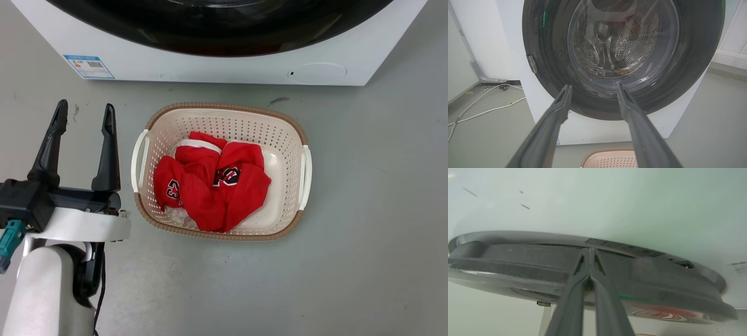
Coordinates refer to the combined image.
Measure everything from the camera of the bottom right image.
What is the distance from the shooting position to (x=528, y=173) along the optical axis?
70mm

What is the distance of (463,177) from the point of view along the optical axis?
0.07 meters

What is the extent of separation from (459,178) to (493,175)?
24 millimetres

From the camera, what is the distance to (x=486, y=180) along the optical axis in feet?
0.25

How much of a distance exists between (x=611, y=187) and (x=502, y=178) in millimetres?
57

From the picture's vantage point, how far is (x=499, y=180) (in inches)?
2.96

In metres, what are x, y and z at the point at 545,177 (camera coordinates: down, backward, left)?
(-0.037, -0.071, 0.026)

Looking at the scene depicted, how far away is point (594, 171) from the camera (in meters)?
0.07

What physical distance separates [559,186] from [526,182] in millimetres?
18

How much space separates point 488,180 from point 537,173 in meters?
0.03

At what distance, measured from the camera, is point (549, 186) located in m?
0.08

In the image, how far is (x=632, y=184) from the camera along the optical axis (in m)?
0.07

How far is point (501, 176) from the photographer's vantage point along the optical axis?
73 millimetres

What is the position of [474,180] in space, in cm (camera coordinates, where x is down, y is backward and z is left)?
(-4.0, -7.7, 6.9)

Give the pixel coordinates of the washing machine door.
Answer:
(514, 261)
